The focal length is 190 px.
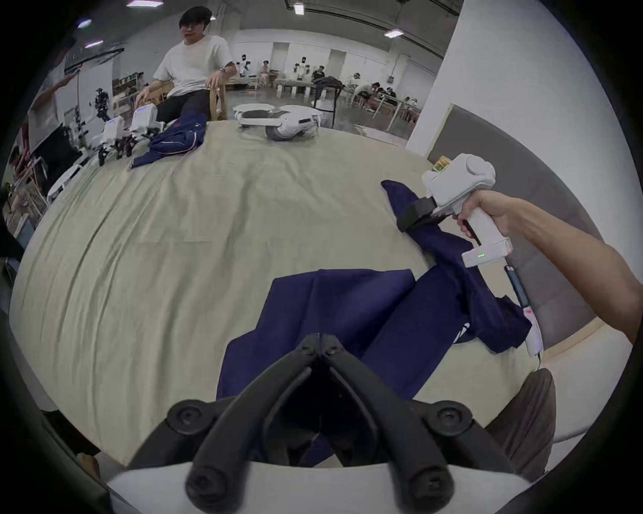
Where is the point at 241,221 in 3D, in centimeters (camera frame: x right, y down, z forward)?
(-14.1, -6.5, 31.4)

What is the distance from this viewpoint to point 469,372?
0.227 meters

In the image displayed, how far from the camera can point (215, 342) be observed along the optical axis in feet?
0.637

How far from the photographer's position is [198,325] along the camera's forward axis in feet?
0.656

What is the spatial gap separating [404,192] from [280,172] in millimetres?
322

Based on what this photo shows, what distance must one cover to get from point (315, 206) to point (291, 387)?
34.8 cm

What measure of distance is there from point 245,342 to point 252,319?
0.033m

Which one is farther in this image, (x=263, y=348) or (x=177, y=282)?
(x=177, y=282)

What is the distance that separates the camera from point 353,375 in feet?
0.231

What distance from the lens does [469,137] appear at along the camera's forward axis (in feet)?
1.921

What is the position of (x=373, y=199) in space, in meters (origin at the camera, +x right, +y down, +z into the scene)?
(0.129, -0.145, 0.447)

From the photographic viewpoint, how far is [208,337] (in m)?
0.195

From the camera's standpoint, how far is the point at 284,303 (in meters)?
0.209

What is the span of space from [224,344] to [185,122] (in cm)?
82.7

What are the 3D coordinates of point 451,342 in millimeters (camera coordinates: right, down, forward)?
(186, 121, 214)

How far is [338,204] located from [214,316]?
318 mm

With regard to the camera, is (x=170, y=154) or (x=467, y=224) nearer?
(x=467, y=224)

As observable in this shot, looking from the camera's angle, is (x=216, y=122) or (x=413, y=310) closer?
(x=413, y=310)

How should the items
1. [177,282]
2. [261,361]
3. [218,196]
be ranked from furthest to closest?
[218,196] > [177,282] > [261,361]

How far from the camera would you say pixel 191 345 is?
0.599ft

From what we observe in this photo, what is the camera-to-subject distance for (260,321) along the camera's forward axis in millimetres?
204

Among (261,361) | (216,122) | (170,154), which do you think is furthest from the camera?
(216,122)

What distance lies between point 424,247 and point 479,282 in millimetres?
134
